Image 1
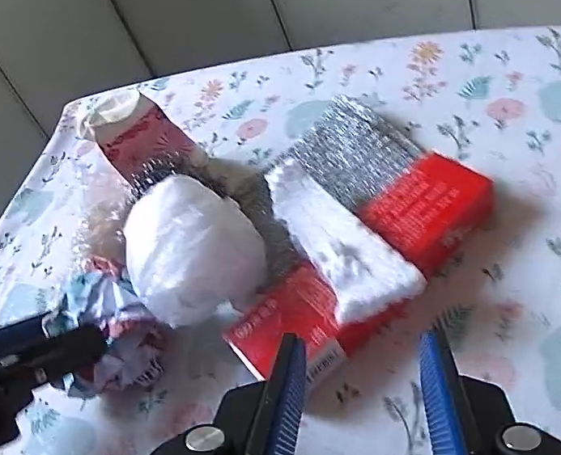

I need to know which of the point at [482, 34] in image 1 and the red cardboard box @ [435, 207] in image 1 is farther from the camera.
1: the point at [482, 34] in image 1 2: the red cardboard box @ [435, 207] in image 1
1: the point at [482, 34] in image 1
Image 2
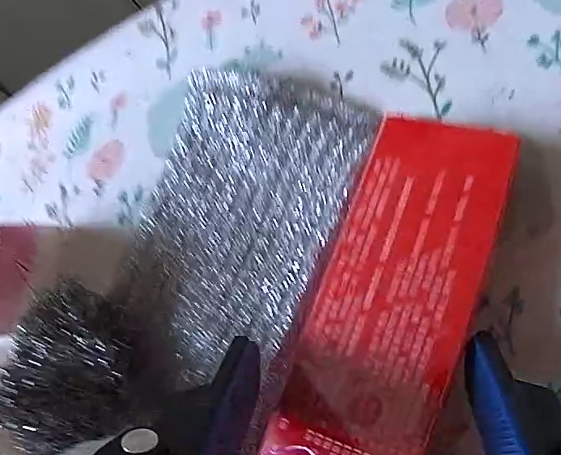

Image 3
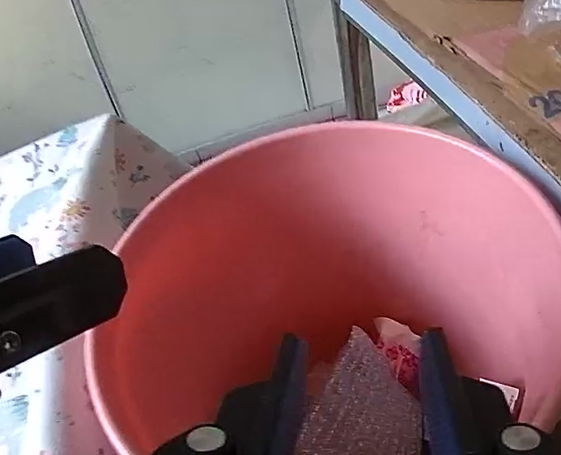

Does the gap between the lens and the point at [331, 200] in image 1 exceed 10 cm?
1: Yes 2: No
1: Yes
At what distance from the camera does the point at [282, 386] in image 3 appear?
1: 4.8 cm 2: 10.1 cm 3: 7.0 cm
2: 10.1 cm
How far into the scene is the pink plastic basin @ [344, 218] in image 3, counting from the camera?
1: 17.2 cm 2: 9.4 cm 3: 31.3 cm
3: 31.3 cm
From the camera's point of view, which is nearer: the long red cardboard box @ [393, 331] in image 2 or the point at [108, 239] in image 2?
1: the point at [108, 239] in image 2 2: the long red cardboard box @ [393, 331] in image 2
2: the long red cardboard box @ [393, 331] in image 2
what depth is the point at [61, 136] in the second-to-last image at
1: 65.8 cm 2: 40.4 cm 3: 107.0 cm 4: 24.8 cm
4: 24.8 cm
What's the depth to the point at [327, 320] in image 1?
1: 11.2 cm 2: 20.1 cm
2: 20.1 cm
